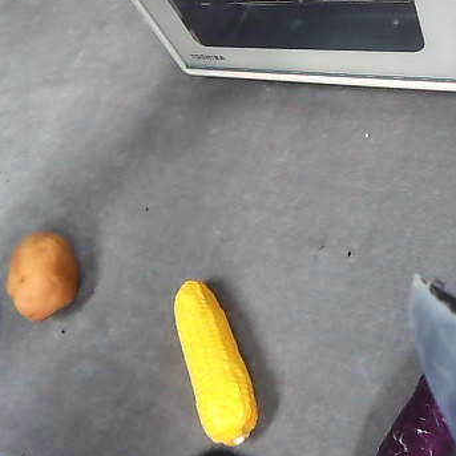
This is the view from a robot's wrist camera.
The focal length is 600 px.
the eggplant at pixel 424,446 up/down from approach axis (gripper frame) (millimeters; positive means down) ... 209
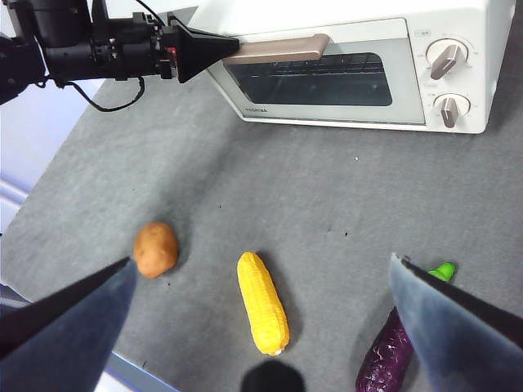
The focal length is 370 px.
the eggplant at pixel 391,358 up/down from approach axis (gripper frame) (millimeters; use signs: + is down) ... 204
